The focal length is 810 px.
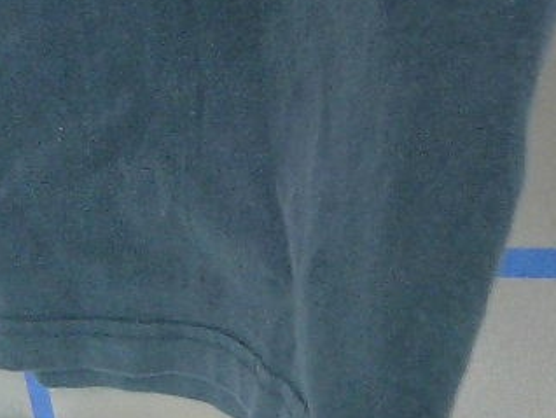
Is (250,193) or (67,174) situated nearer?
(250,193)

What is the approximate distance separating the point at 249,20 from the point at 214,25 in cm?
1.3

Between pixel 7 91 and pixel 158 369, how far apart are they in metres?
0.12

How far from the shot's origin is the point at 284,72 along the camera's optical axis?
254 mm

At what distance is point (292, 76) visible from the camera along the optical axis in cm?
25.0

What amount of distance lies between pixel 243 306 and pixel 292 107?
7.5 centimetres

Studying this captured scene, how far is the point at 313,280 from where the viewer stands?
0.20 metres

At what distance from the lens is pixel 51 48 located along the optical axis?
282 mm

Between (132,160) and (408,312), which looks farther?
(132,160)

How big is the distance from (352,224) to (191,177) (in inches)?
3.83

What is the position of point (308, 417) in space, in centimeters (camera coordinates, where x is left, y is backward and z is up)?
(-0.7, -18.1, -4.6)

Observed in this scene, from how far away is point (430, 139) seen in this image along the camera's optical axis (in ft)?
0.66

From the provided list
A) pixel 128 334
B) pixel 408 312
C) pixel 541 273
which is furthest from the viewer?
pixel 128 334

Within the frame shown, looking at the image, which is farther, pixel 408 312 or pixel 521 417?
pixel 521 417

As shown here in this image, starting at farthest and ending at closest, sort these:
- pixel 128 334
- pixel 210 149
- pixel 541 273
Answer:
pixel 128 334, pixel 210 149, pixel 541 273

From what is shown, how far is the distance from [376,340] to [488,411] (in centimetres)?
11.2

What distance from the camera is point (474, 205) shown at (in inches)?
7.69

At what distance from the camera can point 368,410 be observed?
0.17 meters

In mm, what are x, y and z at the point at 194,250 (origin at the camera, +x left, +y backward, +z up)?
(29, -285, -15)

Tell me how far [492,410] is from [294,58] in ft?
0.44

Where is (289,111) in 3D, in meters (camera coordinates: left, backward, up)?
(-0.004, -0.255, 0.031)

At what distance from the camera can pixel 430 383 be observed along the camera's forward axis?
0.17 meters

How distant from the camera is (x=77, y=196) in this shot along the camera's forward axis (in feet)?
0.97
